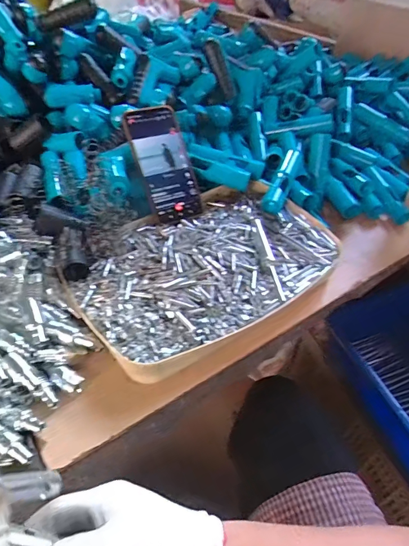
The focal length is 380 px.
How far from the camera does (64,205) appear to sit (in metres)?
0.49

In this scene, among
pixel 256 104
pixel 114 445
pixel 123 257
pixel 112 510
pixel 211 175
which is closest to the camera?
pixel 112 510

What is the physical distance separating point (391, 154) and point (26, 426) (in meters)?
0.75

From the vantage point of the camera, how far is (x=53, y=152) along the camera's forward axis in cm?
57.6

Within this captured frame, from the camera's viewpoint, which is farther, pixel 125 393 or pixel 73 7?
pixel 73 7

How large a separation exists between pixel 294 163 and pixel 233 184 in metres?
0.11

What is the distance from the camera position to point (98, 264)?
472 mm

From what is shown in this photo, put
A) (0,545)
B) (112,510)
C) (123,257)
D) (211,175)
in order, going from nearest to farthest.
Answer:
(0,545), (112,510), (123,257), (211,175)

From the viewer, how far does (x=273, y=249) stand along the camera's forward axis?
51.6 centimetres

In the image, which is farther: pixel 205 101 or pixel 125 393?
pixel 205 101

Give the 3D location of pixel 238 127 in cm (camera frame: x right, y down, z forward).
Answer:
(6.4, -27.2, 71.1)

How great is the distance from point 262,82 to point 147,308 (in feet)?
1.74

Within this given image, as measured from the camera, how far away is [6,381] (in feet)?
1.27

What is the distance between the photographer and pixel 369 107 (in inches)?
30.46

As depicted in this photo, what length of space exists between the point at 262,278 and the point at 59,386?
26.3 centimetres

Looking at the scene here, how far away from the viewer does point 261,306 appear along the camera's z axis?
446mm

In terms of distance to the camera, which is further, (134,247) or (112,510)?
(134,247)

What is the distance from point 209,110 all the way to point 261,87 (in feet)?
0.40

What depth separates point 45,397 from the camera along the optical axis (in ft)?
1.28

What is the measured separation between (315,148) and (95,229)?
14.88 inches

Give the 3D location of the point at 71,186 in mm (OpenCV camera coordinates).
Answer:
(-176, -114, 501)

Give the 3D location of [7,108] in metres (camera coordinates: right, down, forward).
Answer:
(-0.324, -0.269, 0.622)

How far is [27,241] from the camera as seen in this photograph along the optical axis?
46.4 centimetres
